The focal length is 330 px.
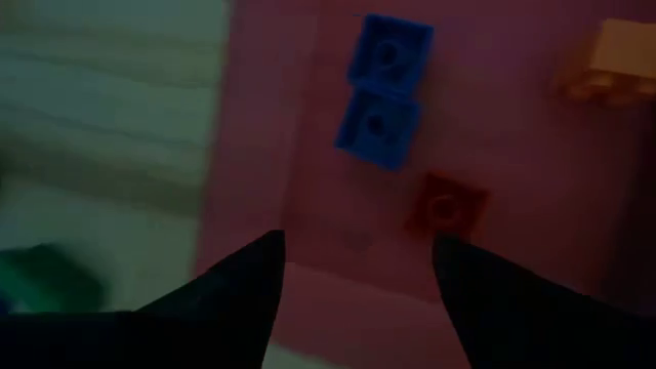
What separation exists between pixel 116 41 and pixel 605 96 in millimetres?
283

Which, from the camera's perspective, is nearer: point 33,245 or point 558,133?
point 558,133

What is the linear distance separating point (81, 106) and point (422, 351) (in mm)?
275

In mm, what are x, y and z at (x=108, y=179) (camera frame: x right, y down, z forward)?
(-155, -4, 230)

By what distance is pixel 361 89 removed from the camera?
0.160 meters

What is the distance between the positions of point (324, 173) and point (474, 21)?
11.0cm

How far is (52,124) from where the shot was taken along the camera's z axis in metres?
0.240

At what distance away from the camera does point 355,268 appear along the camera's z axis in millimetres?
189

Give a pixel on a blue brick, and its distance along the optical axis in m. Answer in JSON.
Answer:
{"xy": [381, 92], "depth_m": 0.156}

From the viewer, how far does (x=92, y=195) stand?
0.234 meters

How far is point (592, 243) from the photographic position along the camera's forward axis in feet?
0.513

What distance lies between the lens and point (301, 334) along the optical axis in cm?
19.9

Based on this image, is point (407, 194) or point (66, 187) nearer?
point (407, 194)

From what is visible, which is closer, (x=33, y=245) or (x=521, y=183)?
(x=521, y=183)

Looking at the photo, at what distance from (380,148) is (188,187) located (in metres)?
0.128

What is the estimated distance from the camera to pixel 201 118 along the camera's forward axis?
0.210m

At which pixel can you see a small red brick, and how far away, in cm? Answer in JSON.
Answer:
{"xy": [442, 203], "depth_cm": 15.8}

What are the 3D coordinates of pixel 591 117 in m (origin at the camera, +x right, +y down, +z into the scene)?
(0.122, -0.032, 0.155)

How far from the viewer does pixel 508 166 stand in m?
0.166
